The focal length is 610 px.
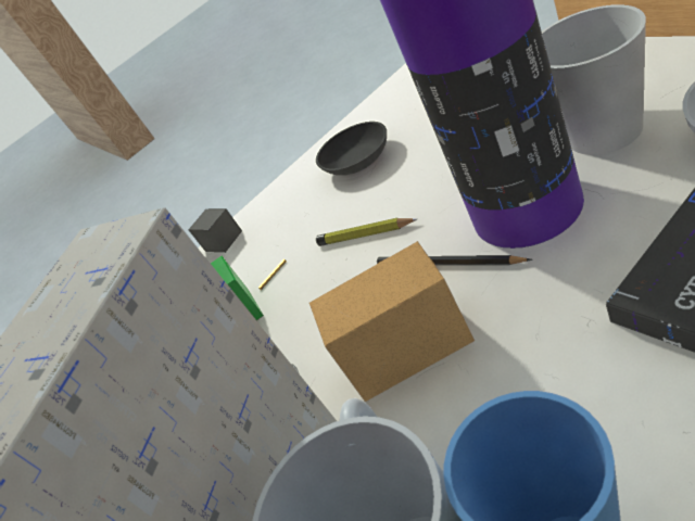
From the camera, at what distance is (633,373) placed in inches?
13.98

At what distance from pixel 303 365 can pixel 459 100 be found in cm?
23.0

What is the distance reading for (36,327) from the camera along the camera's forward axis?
271 mm

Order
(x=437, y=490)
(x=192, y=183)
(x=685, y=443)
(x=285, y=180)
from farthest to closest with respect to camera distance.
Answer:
(x=192, y=183) → (x=285, y=180) → (x=685, y=443) → (x=437, y=490)

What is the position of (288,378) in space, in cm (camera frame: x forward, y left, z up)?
(37.5, 3.6, -7.2)

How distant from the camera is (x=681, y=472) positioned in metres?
0.31

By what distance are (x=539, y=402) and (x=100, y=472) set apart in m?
0.18

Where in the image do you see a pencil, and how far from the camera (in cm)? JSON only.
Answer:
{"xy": [363, 230], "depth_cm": 55.7}

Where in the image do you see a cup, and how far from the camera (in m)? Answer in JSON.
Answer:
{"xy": [601, 81], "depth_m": 0.450}

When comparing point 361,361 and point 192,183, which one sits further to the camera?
point 192,183

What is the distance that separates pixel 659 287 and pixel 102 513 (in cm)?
32.2

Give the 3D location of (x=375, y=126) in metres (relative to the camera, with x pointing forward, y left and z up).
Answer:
(0.669, -0.030, 0.146)

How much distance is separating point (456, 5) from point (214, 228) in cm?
37.0

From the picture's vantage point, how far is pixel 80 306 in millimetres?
266

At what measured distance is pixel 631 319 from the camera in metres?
0.37

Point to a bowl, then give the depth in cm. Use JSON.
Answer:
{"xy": [352, 149], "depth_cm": 68.5}

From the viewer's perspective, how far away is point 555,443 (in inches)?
10.87

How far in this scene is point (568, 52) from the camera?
0.51 meters

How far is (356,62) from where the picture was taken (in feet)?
8.60

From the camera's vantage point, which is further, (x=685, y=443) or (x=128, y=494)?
(x=685, y=443)

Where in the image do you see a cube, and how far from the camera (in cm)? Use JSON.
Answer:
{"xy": [215, 230], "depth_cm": 64.1}
